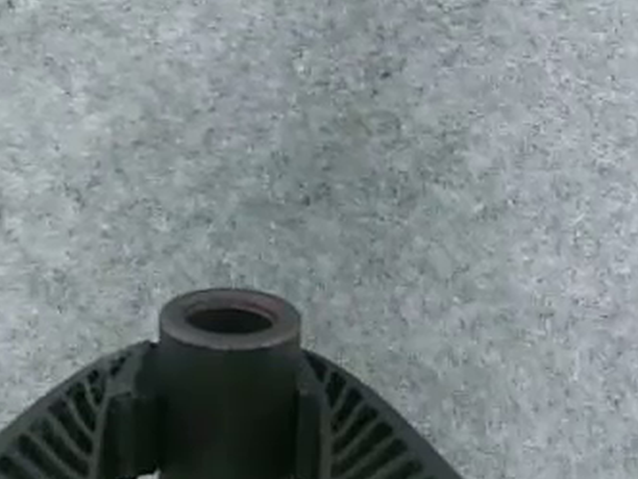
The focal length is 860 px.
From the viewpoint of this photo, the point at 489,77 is 31.5 centimeters away.
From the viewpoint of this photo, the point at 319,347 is 28.4 centimeters away.
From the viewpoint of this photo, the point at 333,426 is 11.7 centimeters away.
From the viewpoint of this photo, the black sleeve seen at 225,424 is 12.2 centimeters away.
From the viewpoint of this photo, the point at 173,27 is 31.8 centimeters away.
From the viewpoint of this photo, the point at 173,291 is 28.8 centimeters away.
